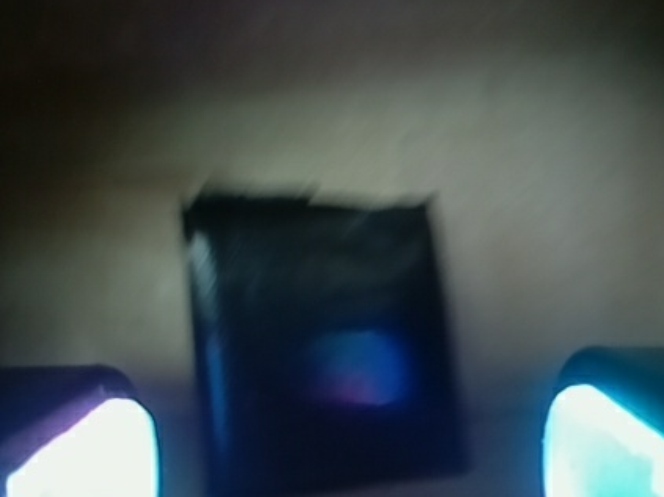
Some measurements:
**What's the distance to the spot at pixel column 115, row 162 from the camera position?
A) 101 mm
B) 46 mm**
A)

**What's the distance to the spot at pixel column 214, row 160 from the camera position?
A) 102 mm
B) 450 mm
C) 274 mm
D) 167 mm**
A)

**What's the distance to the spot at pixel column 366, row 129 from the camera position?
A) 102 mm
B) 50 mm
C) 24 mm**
A)

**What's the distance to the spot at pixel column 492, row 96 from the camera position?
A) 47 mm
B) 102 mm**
B)

